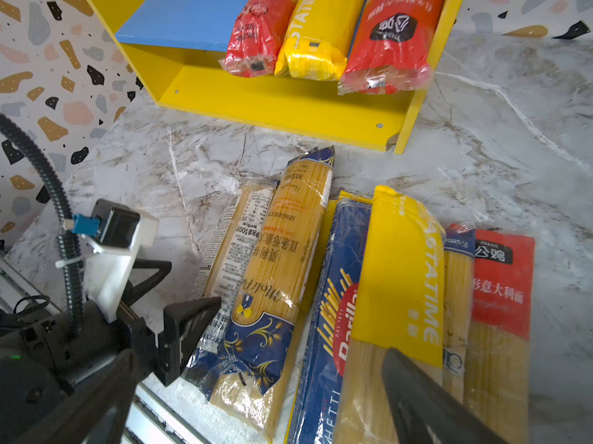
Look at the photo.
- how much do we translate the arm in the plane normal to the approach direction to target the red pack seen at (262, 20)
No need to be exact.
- Needs 1cm to the right and 15cm up to point at the red pack seen at (262, 20).
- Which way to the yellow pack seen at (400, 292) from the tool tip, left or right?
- For the yellow pack seen at (400, 292), it's right.
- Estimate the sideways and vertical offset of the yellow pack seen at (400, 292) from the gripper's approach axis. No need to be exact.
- The alignment correction needed for the yellow pack seen at (400, 292) in the tool frame is 13cm to the right and 7cm down.
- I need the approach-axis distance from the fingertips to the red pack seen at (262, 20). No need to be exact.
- Roughly 27cm ahead of the tips.
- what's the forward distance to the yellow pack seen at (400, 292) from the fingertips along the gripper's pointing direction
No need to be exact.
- I'd say 11cm.
